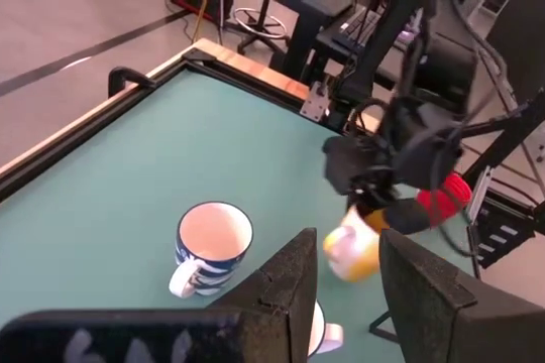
**State whether the blue-rimmed mug @ <214, 225> appears left or right of the gripper.
[A] right
[B] left**
[B]

**gripper to the white handle @ <181, 287>: go left or go right?
[A] left
[B] right**
[A]

**How far in front of the tool tip does the white handle @ <181, 287> sit along the approach axis, ignoring sideways offset?
[A] 8.8 cm
[B] 18.8 cm**
[B]

**Measured only along the gripper's pointing direction, how far away from the fingertips is the blue-rimmed mug @ <214, 225>?
[A] 24.3 cm
[B] 11.5 cm**
[A]

